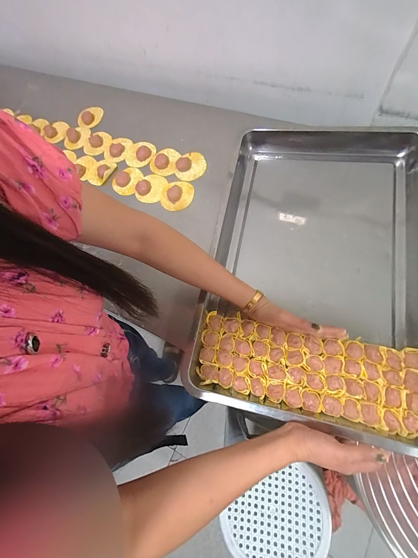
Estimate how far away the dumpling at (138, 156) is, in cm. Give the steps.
Opposite edges: (126, 153), (155, 153)
Actual span ≈ 7.7 cm
Span in pixels = 155 - 126 = 29 px
Focal length ≈ 250 px
Depth = focal length × actual span / span in pixels = 250 × 7.7 / 29 = 66.4 cm
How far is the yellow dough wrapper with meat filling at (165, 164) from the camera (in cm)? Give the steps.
Opposite edges: (169, 148), (159, 175)
Actual span ≈ 7.5 cm
Span in pixels = √((169 - 159)² + (175 - 148)²) = 29 px
Depth = focal length × actual span / span in pixels = 250 × 7.5 / 29 = 64.7 cm
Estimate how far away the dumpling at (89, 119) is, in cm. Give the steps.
Opposite edges: (77, 117), (102, 117)
Actual span ≈ 7.5 cm
Span in pixels = 102 - 77 = 25 px
Depth = focal length × actual span / span in pixels = 250 × 7.5 / 25 = 75.0 cm
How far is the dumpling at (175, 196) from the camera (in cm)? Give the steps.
Opposite edges: (160, 196), (194, 196)
Actual span ≈ 8.1 cm
Span in pixels = 194 - 160 = 34 px
Depth = focal length × actual span / span in pixels = 250 × 8.1 / 34 = 59.6 cm
